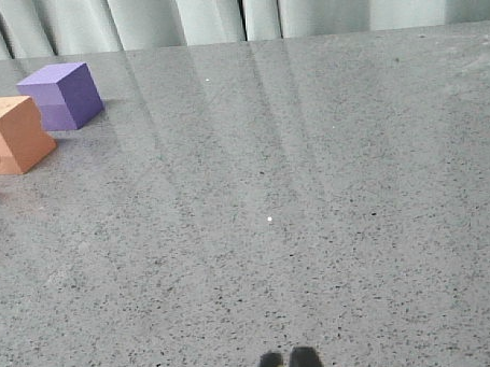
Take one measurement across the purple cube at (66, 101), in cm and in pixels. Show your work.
True size ≈ 8.5 cm
Opposite edges: (45, 66), (81, 126)
Size in pixels = √((81 − 45)² + (126 − 66)²) = 70 px
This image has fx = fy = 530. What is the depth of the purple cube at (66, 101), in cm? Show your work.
Distance from the camera = focal length × true size ÷ size in pixels = 530 × 8.5 ÷ 70 = 64.4 cm
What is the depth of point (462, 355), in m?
0.291
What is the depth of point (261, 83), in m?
0.651
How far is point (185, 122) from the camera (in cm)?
60.2
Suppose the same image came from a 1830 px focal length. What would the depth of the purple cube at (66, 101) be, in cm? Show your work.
Distance from the camera = focal length × true size ÷ size in pixels = 1830 × 8.5 ÷ 70 = 222.2 cm
